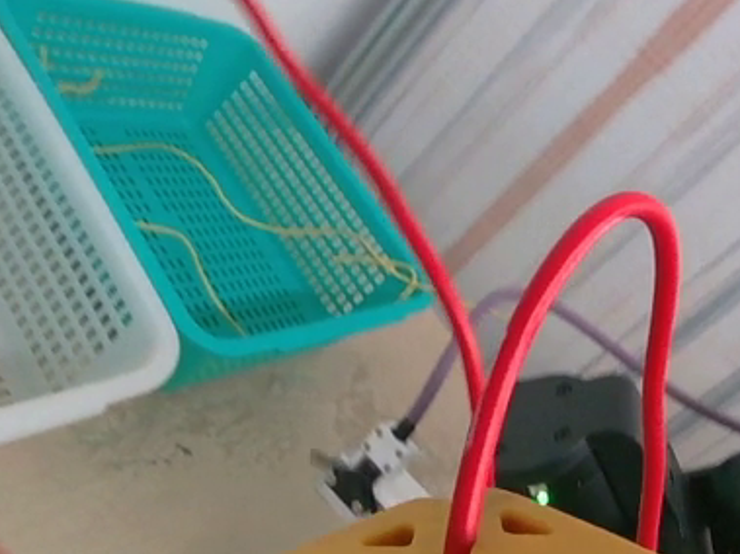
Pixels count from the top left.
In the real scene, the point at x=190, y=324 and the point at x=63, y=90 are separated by 310 mm, point to point.
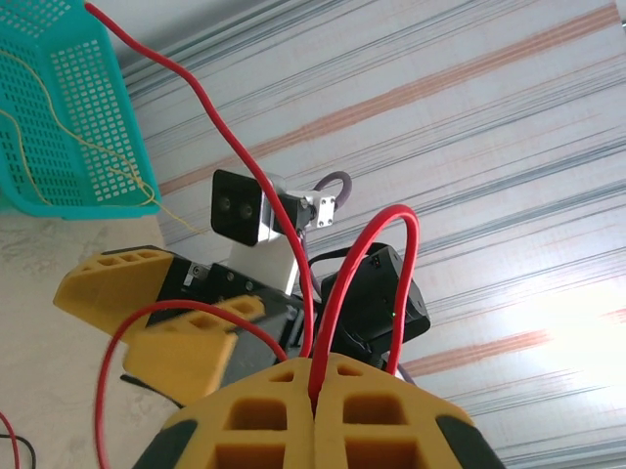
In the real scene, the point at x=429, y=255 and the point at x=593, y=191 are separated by 314 mm, point to point.
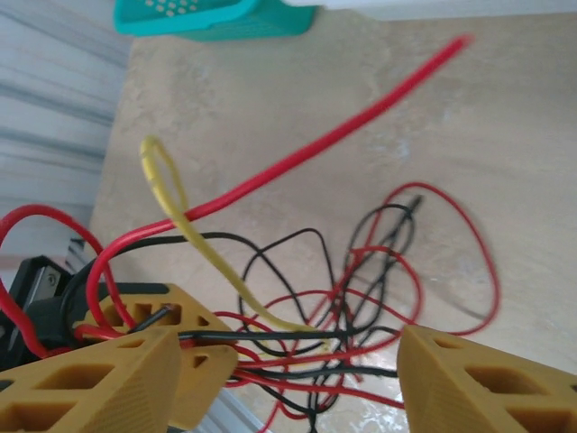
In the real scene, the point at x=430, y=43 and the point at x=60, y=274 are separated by 317 mm, point to point.
